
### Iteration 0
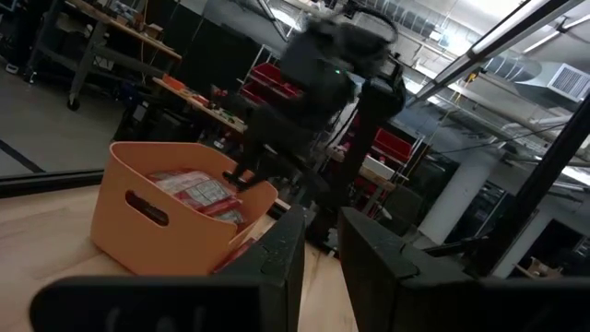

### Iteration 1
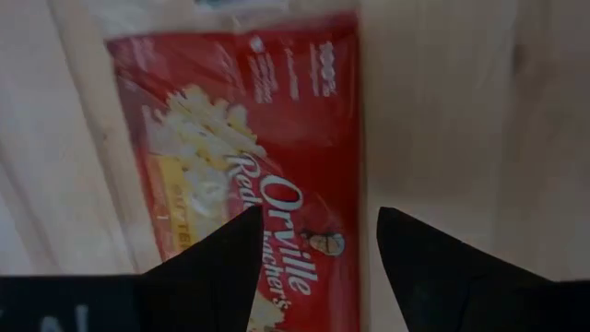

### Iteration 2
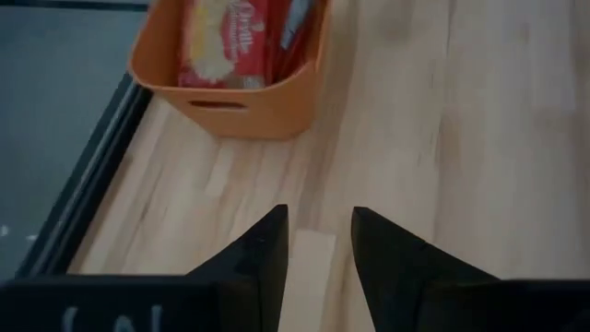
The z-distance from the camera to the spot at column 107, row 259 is 1.0 feet.
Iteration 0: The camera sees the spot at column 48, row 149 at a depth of 7.1 feet.
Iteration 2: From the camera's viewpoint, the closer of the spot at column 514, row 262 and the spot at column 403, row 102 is the spot at column 514, row 262.
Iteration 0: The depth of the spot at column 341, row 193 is 2.4 feet.
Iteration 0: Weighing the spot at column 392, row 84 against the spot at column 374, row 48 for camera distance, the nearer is the spot at column 374, row 48.
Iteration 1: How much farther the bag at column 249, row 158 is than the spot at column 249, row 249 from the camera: 0.1 feet.
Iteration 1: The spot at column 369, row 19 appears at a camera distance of 0.3 feet.
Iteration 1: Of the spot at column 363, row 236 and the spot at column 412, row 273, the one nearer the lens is the spot at column 412, row 273.
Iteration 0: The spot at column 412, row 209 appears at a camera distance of 10.7 feet.
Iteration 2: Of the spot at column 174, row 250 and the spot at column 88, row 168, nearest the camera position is the spot at column 174, row 250.
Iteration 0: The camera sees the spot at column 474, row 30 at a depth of 9.4 feet.
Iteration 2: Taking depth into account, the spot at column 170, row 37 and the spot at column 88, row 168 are 0.6 feet apart.
